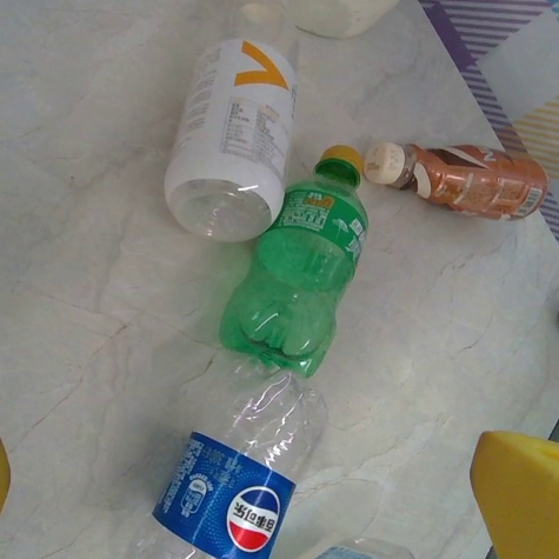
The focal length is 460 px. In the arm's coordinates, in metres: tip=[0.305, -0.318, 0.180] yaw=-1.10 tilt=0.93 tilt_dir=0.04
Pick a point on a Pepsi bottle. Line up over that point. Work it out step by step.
Pepsi bottle: at (220, 511)
Where the gripper would land: (76, 459)
Offset right in the image ~ 0.050 m
Offset up in the image ~ -0.020 m
Image right, in the arm's axes = (cos(yaw), sin(yaw)) = (cos(-1.10), sin(-1.10)) = (0.454, -0.891)
Image up, in the arm's axes = (-sin(yaw), cos(yaw)) = (0.891, 0.454)
Move = offset right * image right + offset up * image up = 0.050 * (0.454, -0.891) + (-0.020) * (0.891, 0.454) = (0.005, -0.054) m
Target = tip + move = (0.305, -0.318) + (0.005, -0.054) = (0.310, -0.372) m
Length of the move = sqrt(0.005**2 + (-0.054)**2) = 0.054 m
Already lined up (within 0.02 m)? 0.054 >= 0.02, so no
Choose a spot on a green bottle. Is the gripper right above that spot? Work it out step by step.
Green bottle: at (280, 314)
Where the gripper would land: (76, 459)
Offset right in the image ~ 0.083 m
Offset up in the image ~ 0.070 m
Image right, in the arm's axes = (cos(yaw), sin(yaw)) = (cos(-1.10), sin(-1.10)) = (0.454, -0.891)
Image up, in the arm's axes = (-sin(yaw), cos(yaw)) = (0.891, 0.454)
Move = offset right * image right + offset up * image up = 0.083 * (0.454, -0.891) + 0.070 * (0.891, 0.454) = (0.100, -0.042) m
Target = tip + move = (0.305, -0.318) + (0.100, -0.042) = (0.405, -0.360) m
Length of the move = sqrt(0.100**2 + (-0.042)**2) = 0.108 m
Lined up (within 0.02 m)? 0.108 >= 0.02, so no
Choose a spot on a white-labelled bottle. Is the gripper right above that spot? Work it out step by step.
White-labelled bottle: at (225, 171)
Where the gripper would land: (76, 459)
Offset right in the image ~ 0.041 m
Offset up in the image ~ 0.133 m
Image right, in the arm's axes = (cos(yaw), sin(yaw)) = (cos(-1.10), sin(-1.10)) = (0.454, -0.891)
Image up, in the arm's axes = (-sin(yaw), cos(yaw)) = (0.891, 0.454)
Move = offset right * image right + offset up * image up = 0.041 * (0.454, -0.891) + 0.133 * (0.891, 0.454) = (0.137, 0.024) m
Target = tip + move = (0.305, -0.318) + (0.137, 0.024) = (0.442, -0.294) m
Length of the move = sqrt(0.137**2 + 0.024**2) = 0.139 m
Lined up (within 0.02 m)? 0.139 >= 0.02, so no
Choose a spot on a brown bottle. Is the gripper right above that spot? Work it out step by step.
Brown bottle: at (479, 181)
Where the gripper would land: (76, 459)
Offset right in the image ~ 0.281 m
Offset up in the image ~ 0.210 m
Image right, in the arm's axes = (cos(yaw), sin(yaw)) = (cos(-1.10), sin(-1.10)) = (0.454, -0.891)
Image up, in the arm's axes = (-sin(yaw), cos(yaw)) = (0.891, 0.454)
Move = offset right * image right + offset up * image up = 0.281 * (0.454, -0.891) + 0.210 * (0.891, 0.454) = (0.315, -0.155) m
Target = tip + move = (0.305, -0.318) + (0.315, -0.155) = (0.620, -0.473) m
Length of the move = sqrt(0.315**2 + (-0.155)**2) = 0.351 m
Lined up (within 0.02 m)? 0.351 >= 0.02, so no
